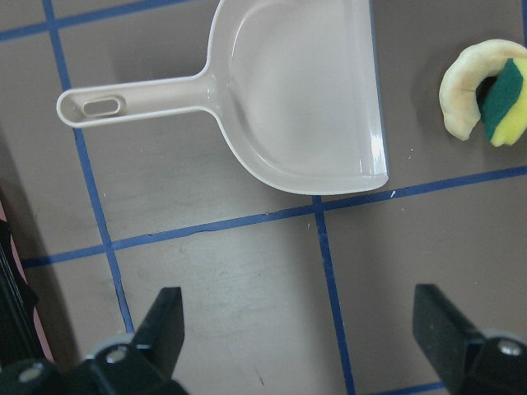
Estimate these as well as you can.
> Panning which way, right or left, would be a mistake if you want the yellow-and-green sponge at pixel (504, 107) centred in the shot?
left
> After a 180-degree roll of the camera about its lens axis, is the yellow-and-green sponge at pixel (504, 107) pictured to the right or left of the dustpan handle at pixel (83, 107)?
left
